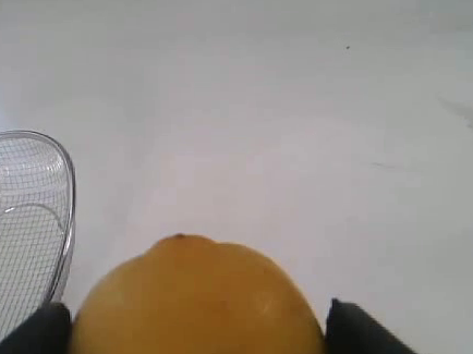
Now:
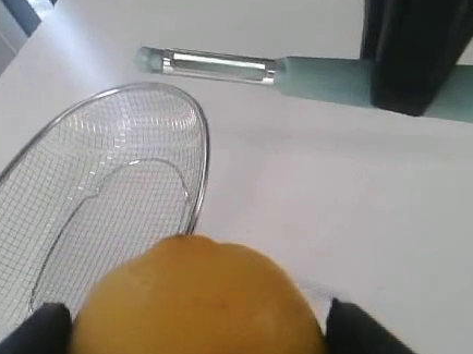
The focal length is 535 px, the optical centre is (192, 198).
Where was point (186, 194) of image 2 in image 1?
[63, 234]
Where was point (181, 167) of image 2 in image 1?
[56, 208]
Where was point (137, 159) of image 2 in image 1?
[13, 206]
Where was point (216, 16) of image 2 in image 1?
[82, 62]
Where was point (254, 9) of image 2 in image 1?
[117, 53]
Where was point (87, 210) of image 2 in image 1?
out of view
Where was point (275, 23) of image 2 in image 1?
[136, 66]
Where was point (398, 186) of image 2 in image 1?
[249, 206]
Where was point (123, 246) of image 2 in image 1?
[4, 293]
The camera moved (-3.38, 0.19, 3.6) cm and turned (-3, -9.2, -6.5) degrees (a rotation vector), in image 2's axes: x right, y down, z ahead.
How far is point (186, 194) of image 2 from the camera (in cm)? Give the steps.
Same point in image 1: (63, 234)
Lens distortion: small
With the camera's turn undone = (63, 234) rotated by (3, 9.2, 6.5) degrees = (150, 196)
Shift in x = 150 - 186 = -36 px
Pixels from centre = 150 - 192 = -42 px
Depth = (focal length * move right - pixels from centre * move ahead) / shift = (535 * (-3.38) - (-42) * 3.6) / (-36) = (-1808.3 - (-151.2)) / (-36) = -1657.1 / (-36) = 46.0 cm
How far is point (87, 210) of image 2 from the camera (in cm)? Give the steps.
Same point in image 1: out of view, so can't triangulate
Depth by eye ~ 49.5 cm
